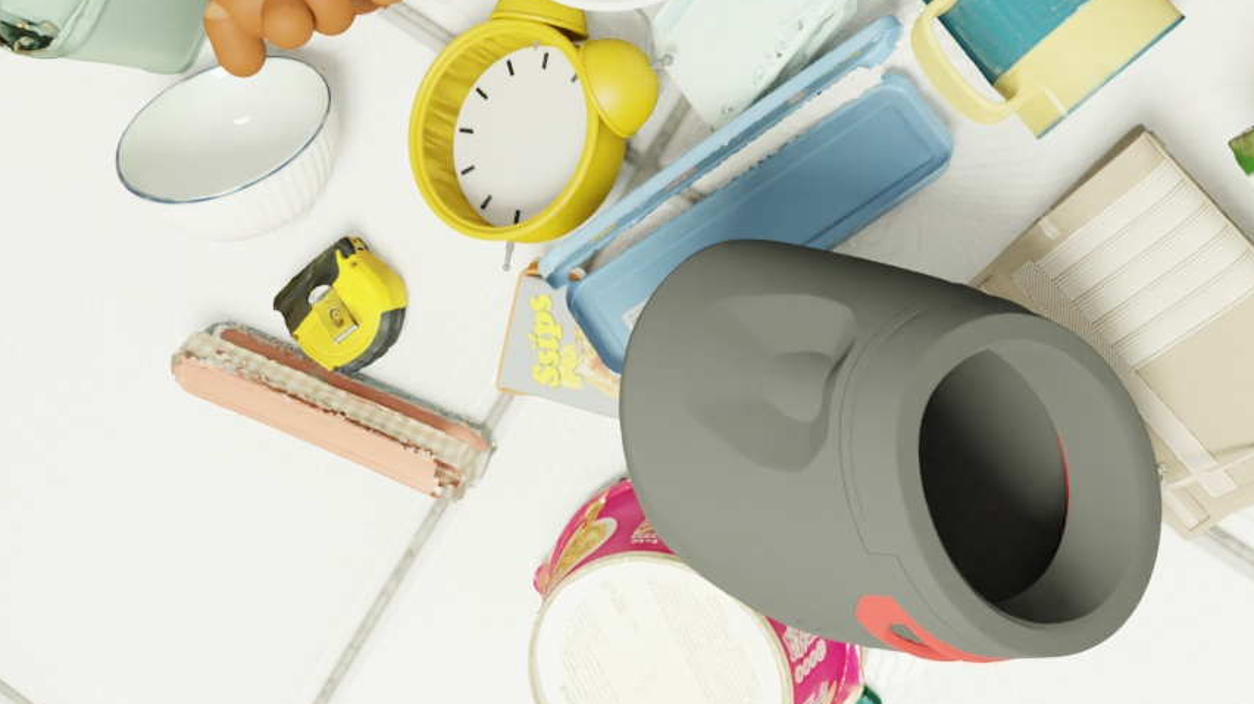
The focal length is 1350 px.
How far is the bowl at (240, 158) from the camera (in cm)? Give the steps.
Endpoints: (115, 149), (337, 147)
Real size ~ 12.0 cm
Apparent size = sqrt((337 - 115)**2 + (149 - 147)**2) = 222 px
Distance from the camera = focal length * real size / apparent size = 1350 * 12.0 / 222 = 73.0 cm
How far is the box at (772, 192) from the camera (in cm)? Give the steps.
Endpoints: (576, 325), (918, 90)
Real size ~ 20.0 cm
Apparent size = sqrt((918 - 576)**2 + (325 - 90)**2) = 415 px
Distance from the camera = focal length * real size / apparent size = 1350 * 20.0 / 415 = 65.1 cm
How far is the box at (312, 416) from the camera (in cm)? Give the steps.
Endpoints: (183, 345), (482, 472)
Real size ~ 18.5 cm
Apparent size = sqrt((482 - 183)**2 + (472 - 345)**2) = 325 px
Distance from the camera = focal length * real size / apparent size = 1350 * 18.5 / 325 = 76.8 cm
